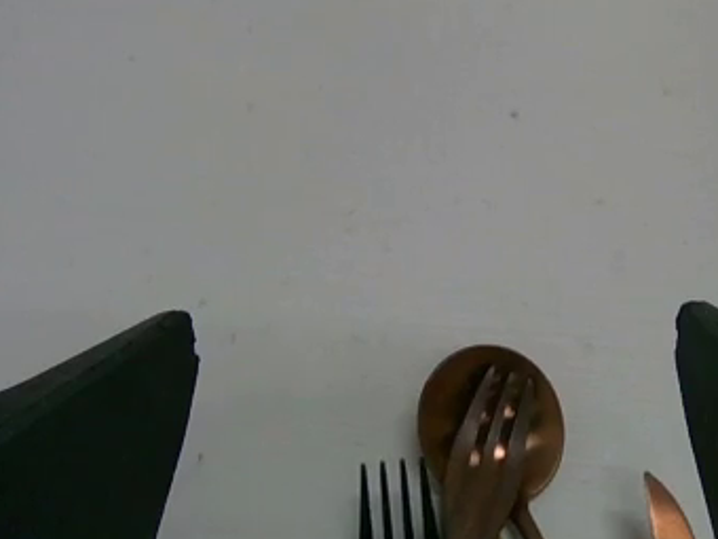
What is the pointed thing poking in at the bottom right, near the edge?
A copper-coloured tip, possibly a knife.
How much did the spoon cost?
The photo can't tell me that.
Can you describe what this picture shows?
Some dark and copper-coloured cutlery, including two forks and a spoon, lies on a pale surface at the bottom of the view, with dark gripper fingers at either side.
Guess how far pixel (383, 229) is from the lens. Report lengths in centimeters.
Roughly 33.2 centimeters
